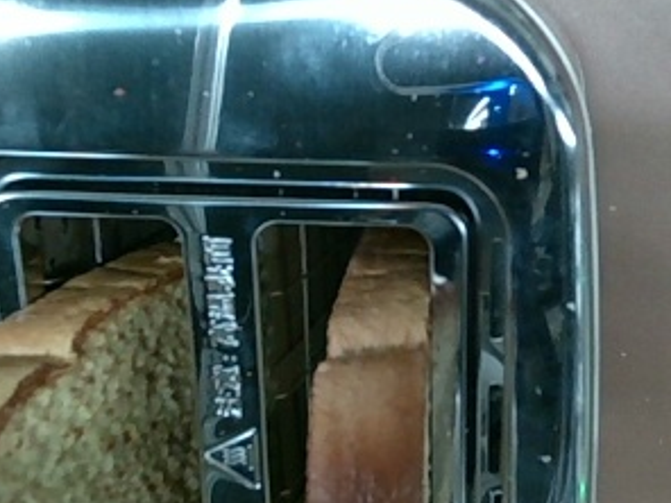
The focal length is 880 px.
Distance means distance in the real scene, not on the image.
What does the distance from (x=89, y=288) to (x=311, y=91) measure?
0.232 ft

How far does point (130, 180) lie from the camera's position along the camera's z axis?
0.19m

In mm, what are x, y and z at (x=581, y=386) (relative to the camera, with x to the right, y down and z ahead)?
(51, 28, 178)

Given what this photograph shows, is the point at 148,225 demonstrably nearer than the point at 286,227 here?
No

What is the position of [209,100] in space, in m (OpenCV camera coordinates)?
(-0.024, -0.029, 0.177)

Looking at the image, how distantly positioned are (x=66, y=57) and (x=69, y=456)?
0.262ft

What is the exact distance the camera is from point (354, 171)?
17.3cm

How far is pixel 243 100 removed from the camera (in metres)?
0.17

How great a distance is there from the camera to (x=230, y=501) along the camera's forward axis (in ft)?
0.67

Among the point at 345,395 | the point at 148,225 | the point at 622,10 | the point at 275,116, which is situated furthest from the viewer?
the point at 622,10

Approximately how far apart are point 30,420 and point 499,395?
9.0 cm

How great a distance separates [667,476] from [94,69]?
297 millimetres

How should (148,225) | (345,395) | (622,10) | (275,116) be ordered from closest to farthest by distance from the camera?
(345,395) → (275,116) → (148,225) → (622,10)

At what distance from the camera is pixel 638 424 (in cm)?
36.3

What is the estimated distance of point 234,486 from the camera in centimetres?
20.3

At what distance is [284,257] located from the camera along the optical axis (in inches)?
7.50

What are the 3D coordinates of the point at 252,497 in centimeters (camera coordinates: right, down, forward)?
(-1.8, 5.5, 20.2)

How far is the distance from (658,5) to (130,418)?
241 millimetres

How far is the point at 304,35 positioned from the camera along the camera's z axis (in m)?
0.17

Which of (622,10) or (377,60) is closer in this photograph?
(377,60)

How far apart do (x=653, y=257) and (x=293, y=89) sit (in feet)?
0.73

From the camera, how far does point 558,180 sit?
6.55 inches

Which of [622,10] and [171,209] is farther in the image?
[622,10]
